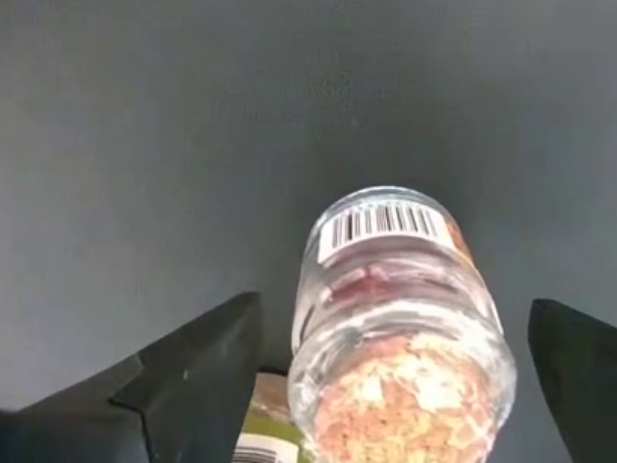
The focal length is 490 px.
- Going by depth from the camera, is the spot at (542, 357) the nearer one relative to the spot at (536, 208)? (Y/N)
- Y.
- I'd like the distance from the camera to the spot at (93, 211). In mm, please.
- 131 mm.
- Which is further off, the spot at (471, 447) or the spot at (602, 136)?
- The spot at (602, 136).
